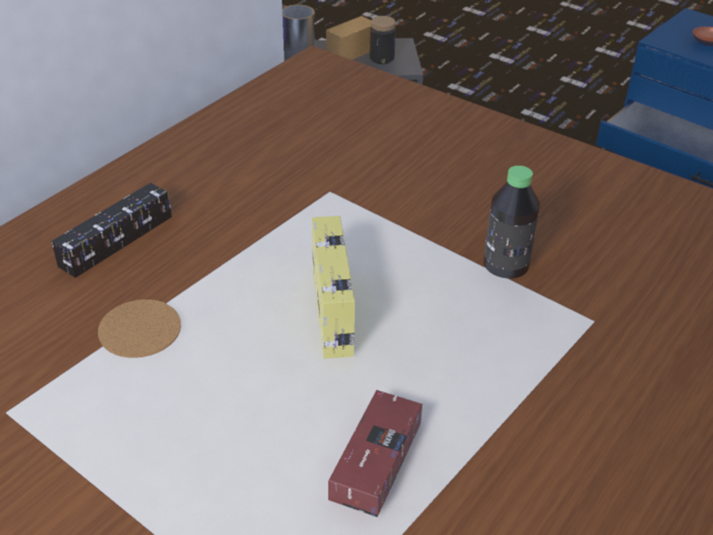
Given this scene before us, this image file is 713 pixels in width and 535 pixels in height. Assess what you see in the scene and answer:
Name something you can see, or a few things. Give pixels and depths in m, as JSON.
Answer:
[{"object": "coaster", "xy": [139, 328], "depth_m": 1.147}, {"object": "bottle", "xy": [512, 226], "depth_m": 1.182}, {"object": "box", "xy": [332, 287], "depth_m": 1.079}]

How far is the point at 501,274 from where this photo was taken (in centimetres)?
123.5

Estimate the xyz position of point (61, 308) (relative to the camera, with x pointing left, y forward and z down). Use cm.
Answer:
(37.5, 118.0, 5.2)

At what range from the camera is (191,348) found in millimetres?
1128

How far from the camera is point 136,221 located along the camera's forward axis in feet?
4.18

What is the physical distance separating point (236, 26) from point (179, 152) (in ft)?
1.11

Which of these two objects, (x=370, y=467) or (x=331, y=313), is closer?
(x=370, y=467)

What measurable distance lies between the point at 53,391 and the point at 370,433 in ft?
1.23

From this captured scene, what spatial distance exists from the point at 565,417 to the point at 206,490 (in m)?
0.41

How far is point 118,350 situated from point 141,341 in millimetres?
29

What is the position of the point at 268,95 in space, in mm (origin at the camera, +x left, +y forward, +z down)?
(152, 1603, -297)

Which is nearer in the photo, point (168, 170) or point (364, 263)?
point (364, 263)

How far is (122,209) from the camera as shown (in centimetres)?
126.6

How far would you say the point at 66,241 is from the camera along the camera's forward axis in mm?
1212

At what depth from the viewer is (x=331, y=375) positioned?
3.596ft

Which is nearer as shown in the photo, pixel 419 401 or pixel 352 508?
pixel 352 508

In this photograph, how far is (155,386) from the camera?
1.08 metres

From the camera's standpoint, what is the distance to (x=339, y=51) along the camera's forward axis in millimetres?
2238
